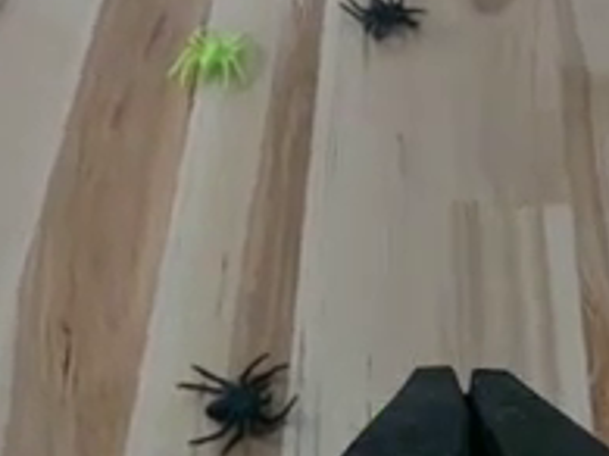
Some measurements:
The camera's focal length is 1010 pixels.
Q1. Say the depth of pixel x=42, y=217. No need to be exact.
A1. approximately 345 mm

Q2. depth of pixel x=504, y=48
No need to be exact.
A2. approximately 379 mm

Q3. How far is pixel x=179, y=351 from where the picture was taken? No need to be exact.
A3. approximately 310 mm

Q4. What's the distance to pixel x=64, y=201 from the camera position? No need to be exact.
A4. approximately 348 mm

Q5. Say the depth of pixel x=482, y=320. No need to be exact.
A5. approximately 307 mm

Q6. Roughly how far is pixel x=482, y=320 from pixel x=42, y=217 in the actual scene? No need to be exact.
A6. approximately 150 mm

